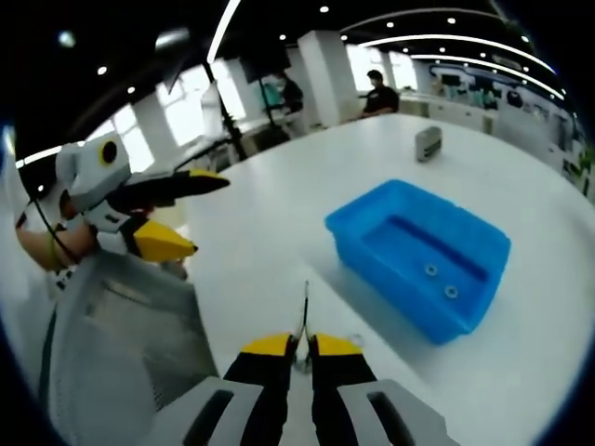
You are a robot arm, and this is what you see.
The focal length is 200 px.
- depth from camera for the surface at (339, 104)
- About 314.8 centimeters.
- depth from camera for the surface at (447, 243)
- About 18.3 centimeters.
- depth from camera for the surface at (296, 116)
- About 198.2 centimeters.
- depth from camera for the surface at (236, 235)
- About 31.2 centimeters.
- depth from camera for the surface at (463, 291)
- About 14.2 centimeters.
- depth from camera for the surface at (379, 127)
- About 65.2 centimeters.
